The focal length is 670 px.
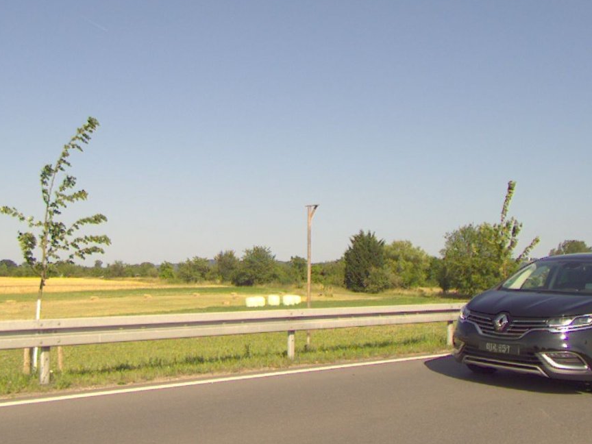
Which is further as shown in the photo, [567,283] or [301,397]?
[567,283]

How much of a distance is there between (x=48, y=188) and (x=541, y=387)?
26.5ft

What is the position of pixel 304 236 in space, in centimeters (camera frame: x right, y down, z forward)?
(13, 32, 1626)

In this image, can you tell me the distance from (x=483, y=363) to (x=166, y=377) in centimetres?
480

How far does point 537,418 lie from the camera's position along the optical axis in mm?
6912

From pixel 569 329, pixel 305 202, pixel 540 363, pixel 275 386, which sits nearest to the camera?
pixel 275 386

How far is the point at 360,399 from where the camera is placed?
727cm

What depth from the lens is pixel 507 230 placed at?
21.8 meters

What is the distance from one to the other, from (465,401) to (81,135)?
7.42 m

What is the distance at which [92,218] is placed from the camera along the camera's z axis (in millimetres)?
11261

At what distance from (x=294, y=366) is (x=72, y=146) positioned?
5450mm

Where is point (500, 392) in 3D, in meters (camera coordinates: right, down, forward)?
(2.28, 1.89, 8.16)

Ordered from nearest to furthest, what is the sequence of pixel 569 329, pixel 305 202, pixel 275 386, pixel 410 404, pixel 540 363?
pixel 410 404 → pixel 275 386 → pixel 569 329 → pixel 540 363 → pixel 305 202

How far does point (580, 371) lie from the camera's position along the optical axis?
32.1ft

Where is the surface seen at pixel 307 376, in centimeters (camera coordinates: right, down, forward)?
(11, 183, 841)

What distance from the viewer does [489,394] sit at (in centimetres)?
795

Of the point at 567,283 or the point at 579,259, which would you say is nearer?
the point at 579,259

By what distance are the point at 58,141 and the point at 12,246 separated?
197cm

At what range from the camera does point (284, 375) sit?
8.47 m

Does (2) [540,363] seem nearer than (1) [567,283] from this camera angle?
Yes

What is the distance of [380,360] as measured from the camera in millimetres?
10090

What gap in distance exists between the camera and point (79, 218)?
11255 millimetres

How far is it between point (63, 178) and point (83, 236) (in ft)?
3.87
